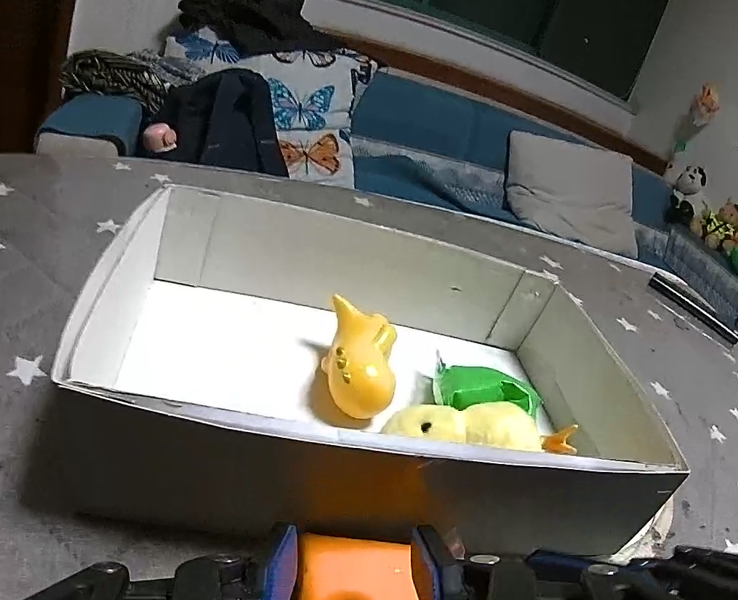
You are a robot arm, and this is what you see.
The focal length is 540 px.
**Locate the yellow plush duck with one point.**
(x=461, y=425)

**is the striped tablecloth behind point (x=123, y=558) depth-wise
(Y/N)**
I can't spot any striped tablecloth.

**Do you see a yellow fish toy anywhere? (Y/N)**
Y

